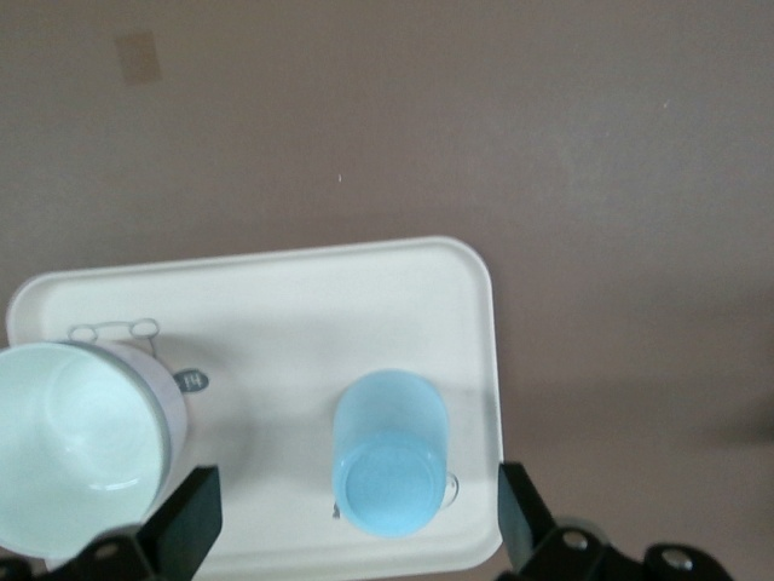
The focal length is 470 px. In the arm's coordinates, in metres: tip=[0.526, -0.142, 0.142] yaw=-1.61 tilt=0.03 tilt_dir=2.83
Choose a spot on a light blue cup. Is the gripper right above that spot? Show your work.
Light blue cup: pixel (392, 452)
Spot straight below the gripper: (377, 365)
Offset right in the picture ≈ 0.010 m
Offset up in the picture ≈ -0.020 m
Picture right, in the arm's axes = (cos(yaw), sin(yaw)) = (cos(-1.61), sin(-1.61)) = (-0.039, -0.999)
Picture up, in the arm's axes = (-sin(yaw), cos(yaw)) = (0.999, -0.039)
Move = offset right × picture right + offset up × picture up = 0.010 × (-0.039, -0.999) + (-0.020) × (0.999, -0.039) = (-0.020, -0.009) m
New position = tip + move = (0.526, -0.142) + (-0.020, -0.009) = (0.506, -0.151) m
Length of the move = √((-0.020)² + (-0.009)²) = 0.022 m
Lined up (within 0.02 m)? 0.022 ≥ 0.02, so no
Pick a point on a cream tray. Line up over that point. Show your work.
Cream tray: pixel (302, 301)
Spot straight below the gripper: (377, 365)
Offset right in the picture ≈ -0.047 m
Offset up in the picture ≈ 0.043 m
Picture right, in the arm's axes = (cos(yaw), sin(yaw)) = (cos(-1.61), sin(-1.61)) = (-0.039, -0.999)
Picture up, in the arm's axes = (-sin(yaw), cos(yaw)) = (0.999, -0.039)
Move = offset right × picture right + offset up × picture up = -0.047 × (-0.039, -0.999) + 0.043 × (0.999, -0.039) = (0.045, 0.045) m
New position = tip + move = (0.526, -0.142) + (0.045, 0.045) = (0.571, -0.097) m
Length of the move = √(0.045² + 0.045²) = 0.064 m
Lined up to begin with (within 0.02 m)? 0.064 ≥ 0.02, so no
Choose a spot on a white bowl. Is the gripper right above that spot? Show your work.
White bowl: pixel (79, 447)
Spot straight below the gripper: (377, 365)
Offset right in the picture ≈ -0.189 m
Offset up in the picture ≈ -0.044 m
Picture right, in the arm's axes = (cos(yaw), sin(yaw)) = (cos(-1.61), sin(-1.61)) = (-0.039, -0.999)
Picture up, in the arm's axes = (-sin(yaw), cos(yaw)) = (0.999, -0.039)
Move = offset right × picture right + offset up × picture up = -0.189 × (-0.039, -0.999) + (-0.044) × (0.999, -0.039) = (-0.037, 0.191) m
New position = tip + move = (0.526, -0.142) + (-0.037, 0.191) = (0.489, 0.049) m
Length of the move = √((-0.037)² + 0.191²) = 0.195 m
Lined up (within 0.02 m)? 0.195 ≥ 0.02, so no
